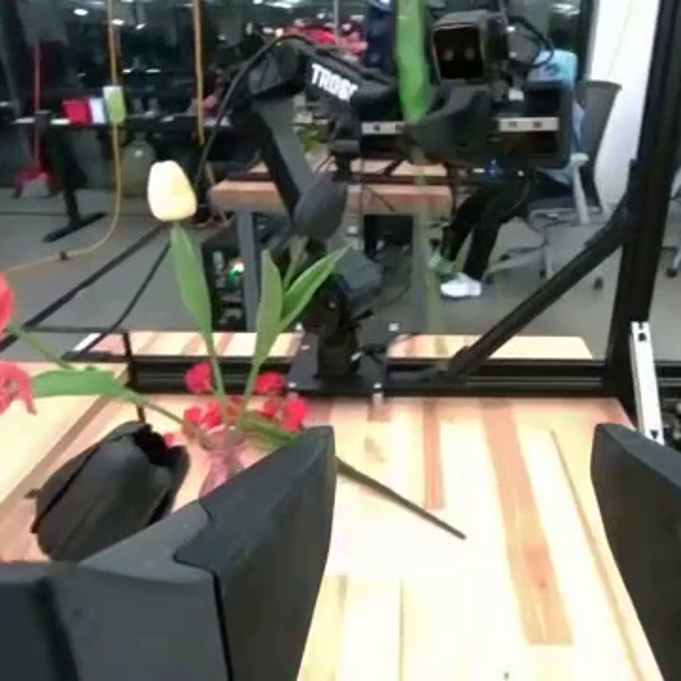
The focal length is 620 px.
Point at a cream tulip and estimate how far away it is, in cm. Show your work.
Location: (169, 188)
Edge pixels: (172, 161), (172, 220)
Span in the image = 220 − 161 = 59 px
Actual span ≈ 4.4 cm
Distance from the camera = focal length × actual span ÷ span in the image = 620 × 4.4 ÷ 59 = 46.2 cm
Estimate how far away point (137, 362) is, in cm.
82.8
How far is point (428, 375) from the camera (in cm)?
78.9
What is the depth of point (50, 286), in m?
3.36
